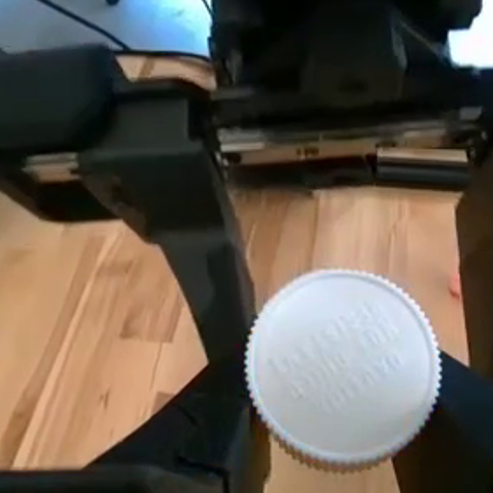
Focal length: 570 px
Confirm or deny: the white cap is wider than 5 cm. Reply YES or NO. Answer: NO
